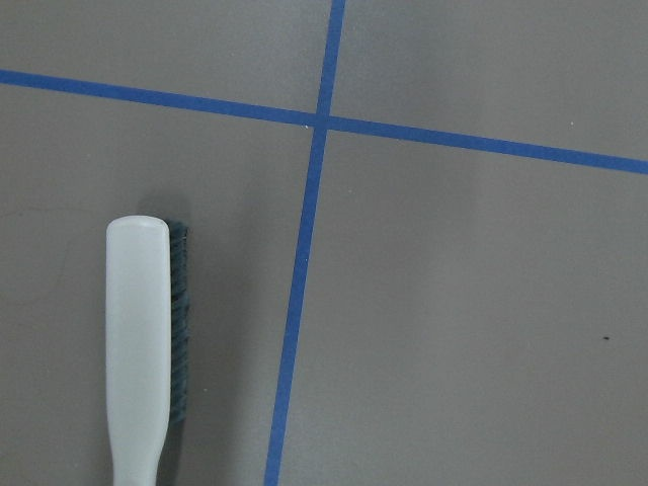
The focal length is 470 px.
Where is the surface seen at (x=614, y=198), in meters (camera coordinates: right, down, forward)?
(0.219, -0.032, 0.354)

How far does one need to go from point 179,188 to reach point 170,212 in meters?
0.018

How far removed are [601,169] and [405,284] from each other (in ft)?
0.571

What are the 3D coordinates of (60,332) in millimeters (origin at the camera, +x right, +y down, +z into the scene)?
(-191, 66, 336)

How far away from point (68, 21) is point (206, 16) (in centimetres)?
10.2

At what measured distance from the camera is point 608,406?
34.6cm

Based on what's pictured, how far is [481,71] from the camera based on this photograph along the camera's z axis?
1.167 feet

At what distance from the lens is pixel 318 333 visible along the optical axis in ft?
1.120

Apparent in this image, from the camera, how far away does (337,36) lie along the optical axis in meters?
0.353

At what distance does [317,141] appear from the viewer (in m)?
0.348

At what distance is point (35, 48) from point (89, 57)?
0.040 metres

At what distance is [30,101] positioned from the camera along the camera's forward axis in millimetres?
342

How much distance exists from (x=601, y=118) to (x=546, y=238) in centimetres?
10.3

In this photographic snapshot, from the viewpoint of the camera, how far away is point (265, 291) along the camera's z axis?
13.46 inches

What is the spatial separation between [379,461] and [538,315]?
0.158 m

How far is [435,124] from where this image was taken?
35.2 centimetres

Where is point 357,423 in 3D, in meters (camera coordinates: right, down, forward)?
(0.024, 0.132, 0.339)

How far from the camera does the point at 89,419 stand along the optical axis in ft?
1.095
